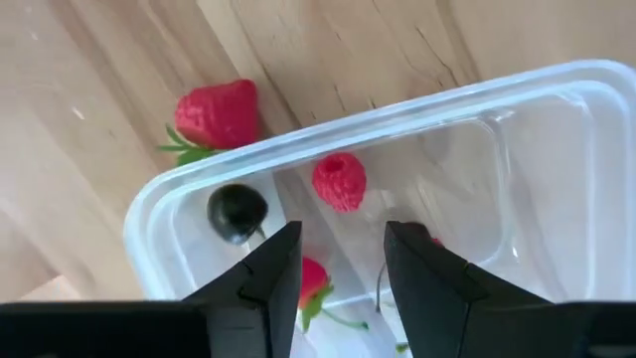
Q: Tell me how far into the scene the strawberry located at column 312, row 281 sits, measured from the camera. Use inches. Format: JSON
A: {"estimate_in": 5.9}
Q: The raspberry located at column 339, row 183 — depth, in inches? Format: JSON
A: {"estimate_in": 5.0}
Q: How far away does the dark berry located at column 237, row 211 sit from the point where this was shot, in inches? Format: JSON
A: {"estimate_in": 5.1}
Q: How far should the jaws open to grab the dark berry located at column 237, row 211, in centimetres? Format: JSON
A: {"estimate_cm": 2.4}
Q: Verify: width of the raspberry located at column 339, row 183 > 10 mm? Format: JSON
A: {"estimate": true}
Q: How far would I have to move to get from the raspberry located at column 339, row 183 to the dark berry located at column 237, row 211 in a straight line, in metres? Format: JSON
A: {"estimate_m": 0.042}
